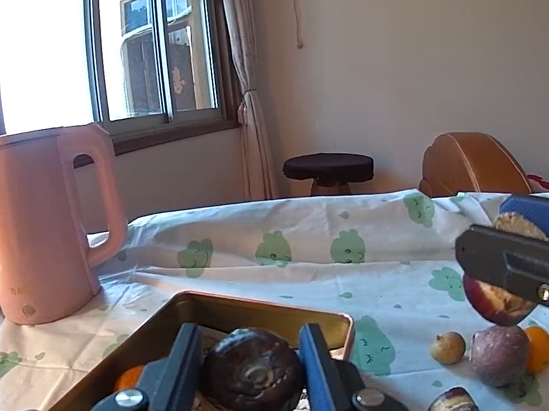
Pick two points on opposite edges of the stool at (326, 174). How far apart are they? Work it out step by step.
Physical size: about 57.3 cm
Endpoints: (283, 174), (374, 174)
Apparent size = 374 - 283 = 91 px
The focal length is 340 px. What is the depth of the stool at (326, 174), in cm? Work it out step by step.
Distance from the camera = focal length * physical size / apparent size = 340 * 57.3 / 91 = 214.1 cm
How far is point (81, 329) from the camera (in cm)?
31.6
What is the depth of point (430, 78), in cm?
195.3
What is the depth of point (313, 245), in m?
0.410
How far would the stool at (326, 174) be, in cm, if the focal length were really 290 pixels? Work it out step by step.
Distance from the camera = focal length * physical size / apparent size = 290 * 57.3 / 91 = 182.6 cm
